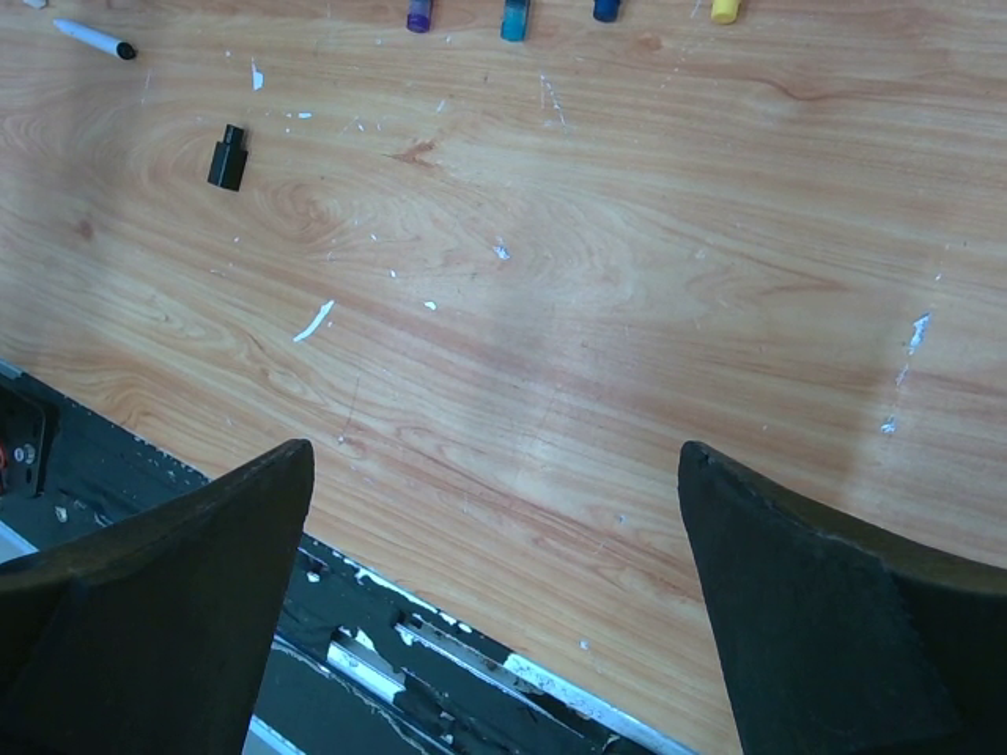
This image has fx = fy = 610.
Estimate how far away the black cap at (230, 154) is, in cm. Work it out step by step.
Physical size ≈ 3.3 cm
Edge pixels: (222, 187), (238, 126)
Size in pixels = √((238 - 222)² + (187 - 126)²) = 63 px
Depth = focal length · physical size / size in pixels = 610 · 3.3 / 63 = 32.0 cm
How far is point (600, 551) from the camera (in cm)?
25.4
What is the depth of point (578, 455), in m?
0.26
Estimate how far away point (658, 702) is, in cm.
24.7
